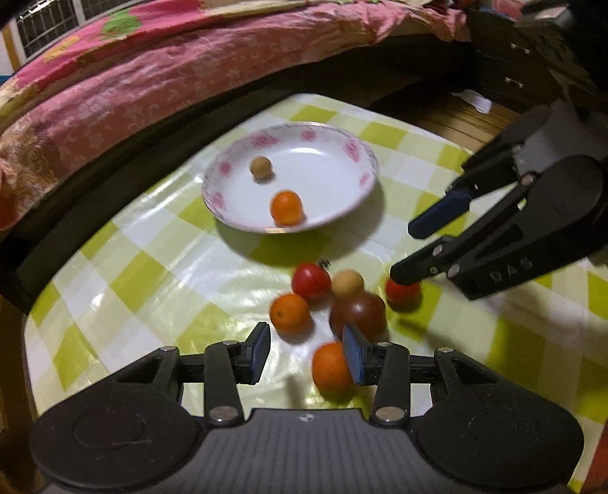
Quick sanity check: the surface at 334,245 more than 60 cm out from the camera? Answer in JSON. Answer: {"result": false}
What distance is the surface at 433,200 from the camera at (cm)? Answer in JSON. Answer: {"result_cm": 28}
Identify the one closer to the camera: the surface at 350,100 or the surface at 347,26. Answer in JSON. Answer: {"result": "surface at 347,26"}
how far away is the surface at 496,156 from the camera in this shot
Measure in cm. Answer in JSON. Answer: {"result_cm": 14}
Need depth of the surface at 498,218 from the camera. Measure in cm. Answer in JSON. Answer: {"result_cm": 10}
